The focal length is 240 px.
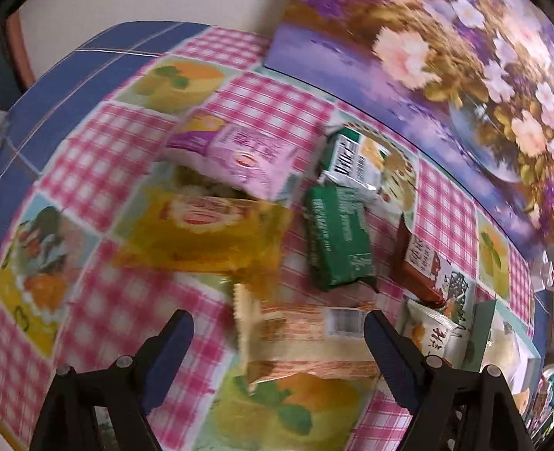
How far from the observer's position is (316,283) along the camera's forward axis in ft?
0.549

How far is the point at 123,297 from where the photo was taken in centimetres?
14.0

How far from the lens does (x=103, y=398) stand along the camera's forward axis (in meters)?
0.046

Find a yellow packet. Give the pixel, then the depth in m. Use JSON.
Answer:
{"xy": [204, 233], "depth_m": 0.121}

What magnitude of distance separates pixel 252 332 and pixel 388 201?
0.180 m

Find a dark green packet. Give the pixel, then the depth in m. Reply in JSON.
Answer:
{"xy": [335, 238], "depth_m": 0.163}

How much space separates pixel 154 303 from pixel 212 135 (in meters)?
0.128

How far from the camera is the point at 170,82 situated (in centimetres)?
23.1

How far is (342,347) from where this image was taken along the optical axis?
0.120 m

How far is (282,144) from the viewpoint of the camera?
0.599ft

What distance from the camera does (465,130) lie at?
222mm

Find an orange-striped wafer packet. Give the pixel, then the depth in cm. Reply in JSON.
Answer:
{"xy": [301, 342], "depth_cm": 11.5}

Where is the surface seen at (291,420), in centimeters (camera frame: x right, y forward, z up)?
(1.1, 13.0, -14.0)

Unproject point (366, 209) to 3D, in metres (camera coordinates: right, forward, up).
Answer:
(0.083, 0.211, 0.016)

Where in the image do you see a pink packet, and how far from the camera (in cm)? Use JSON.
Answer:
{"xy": [235, 157], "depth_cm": 16.2}

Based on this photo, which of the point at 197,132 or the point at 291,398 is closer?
the point at 291,398

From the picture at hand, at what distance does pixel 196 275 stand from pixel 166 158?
9.3 cm

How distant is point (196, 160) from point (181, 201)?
0.047m

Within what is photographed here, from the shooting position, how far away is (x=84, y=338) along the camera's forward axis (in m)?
0.119

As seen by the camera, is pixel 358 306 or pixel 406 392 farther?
pixel 358 306

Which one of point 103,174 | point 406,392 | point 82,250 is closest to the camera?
point 406,392
